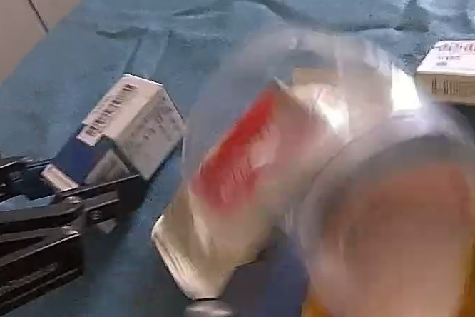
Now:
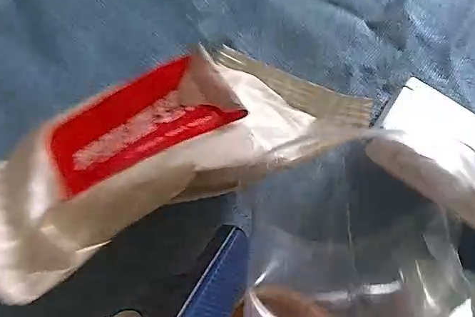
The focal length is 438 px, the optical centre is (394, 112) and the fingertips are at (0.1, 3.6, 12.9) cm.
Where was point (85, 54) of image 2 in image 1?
[198, 135]
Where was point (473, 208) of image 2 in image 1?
out of view
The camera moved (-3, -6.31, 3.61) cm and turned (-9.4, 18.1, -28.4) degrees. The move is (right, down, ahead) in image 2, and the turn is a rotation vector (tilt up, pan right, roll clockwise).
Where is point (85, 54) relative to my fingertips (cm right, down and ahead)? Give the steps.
Same point in image 1: (198, 135)
Lens distortion: large, but it mostly cancels out here
Corrected for the turn = (198, 135) rotated by (9.4, -18.1, 28.4) degrees = (32, -99)
Parallax in y = -99 − 54 = -153 px
Pixels from centre = -99 − 112 = -211 px
Depth = (focal length × move down − pixels from centre × move ahead) ÷ parallax = (438 × (-6.31) − (-211) × 3.61) ÷ (-153) = (-2763.78 − (-761.71)) ÷ (-153) = -2002.07 ÷ (-153) = 13.1 cm
Right of the camera ≈ -11.4 cm
Down from the camera ≈ -2.1 cm
From the fingertips = (right, down, depth) − fingertips = (-11.4, -2.1, 13.1) − (0.1, 3.6, 12.9) = (-11.5, -5.7, 0.2) cm
Between the fingers? no
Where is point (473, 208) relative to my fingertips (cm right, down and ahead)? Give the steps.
Same point in image 1: out of view, so can't triangulate
Depth ≈ 15.9 cm
Right of the camera = (x − centre x) × depth ÷ focal length = (473 − 394) × 15.9 ÷ 438 = 2.9 cm
Down from the camera = (y − centre y) × depth ÷ focal length = (208 − 112) × 15.9 ÷ 438 = 3.5 cm
From the fingertips = (right, down, depth) − fingertips = (2.9, 3.5, 15.9) − (0.1, 3.6, 12.9) = (2.8, -0.1, 3.0) cm
Between the fingers? no
